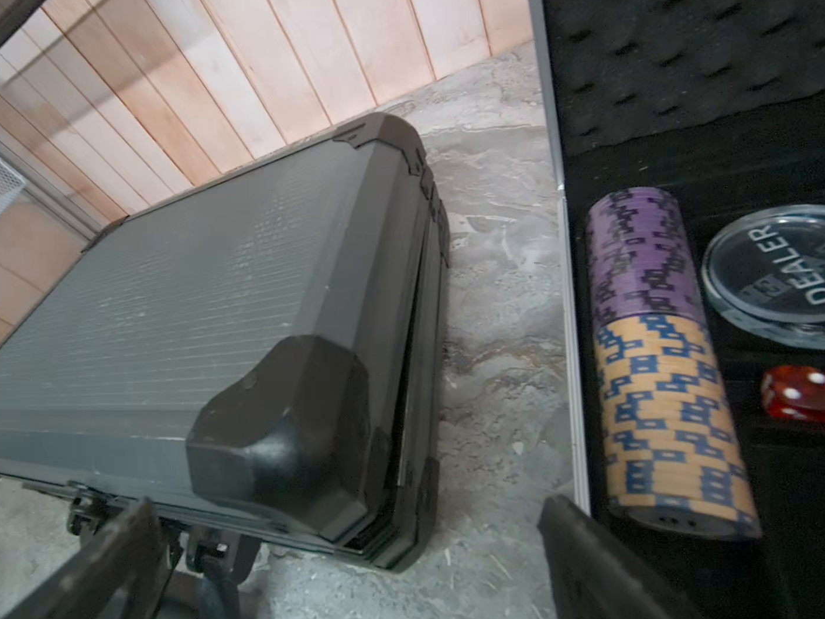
hand-frame displacement to the dealer button at pixel 811,273 (centimetres):
right 18.3, up 2.5, forward 8.4
